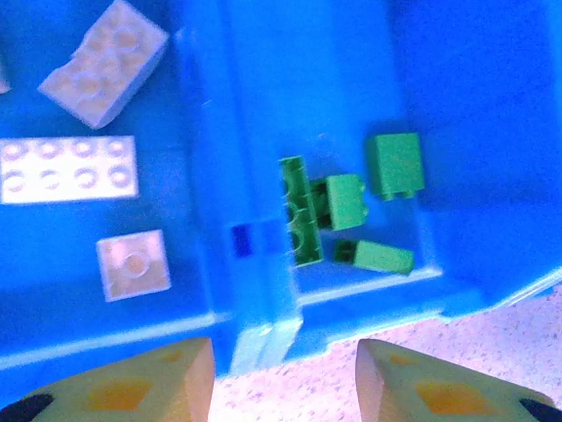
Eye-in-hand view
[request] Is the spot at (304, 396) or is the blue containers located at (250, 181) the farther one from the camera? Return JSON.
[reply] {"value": "spot at (304, 396)"}
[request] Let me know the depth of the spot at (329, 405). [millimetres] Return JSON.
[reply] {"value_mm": 249}
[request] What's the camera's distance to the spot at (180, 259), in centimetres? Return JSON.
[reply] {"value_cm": 22}
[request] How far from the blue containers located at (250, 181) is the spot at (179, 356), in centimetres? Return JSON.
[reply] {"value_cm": 7}
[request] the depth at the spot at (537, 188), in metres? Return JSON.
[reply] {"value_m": 0.18}
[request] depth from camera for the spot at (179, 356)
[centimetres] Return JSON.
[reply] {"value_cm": 8}
